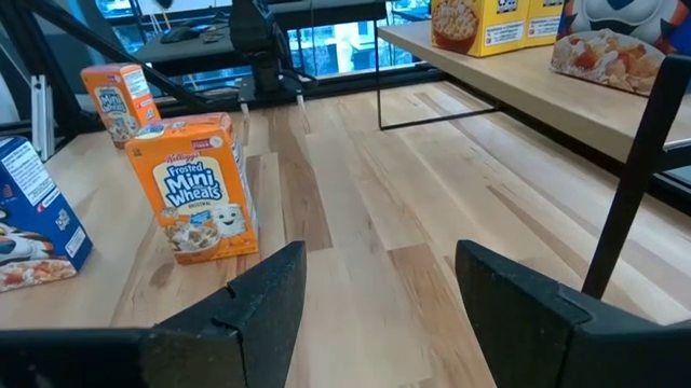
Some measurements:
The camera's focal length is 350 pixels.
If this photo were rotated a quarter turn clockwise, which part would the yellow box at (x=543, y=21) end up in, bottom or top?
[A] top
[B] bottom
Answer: [B]
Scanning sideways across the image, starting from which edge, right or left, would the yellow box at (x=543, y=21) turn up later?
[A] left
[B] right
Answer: [A]
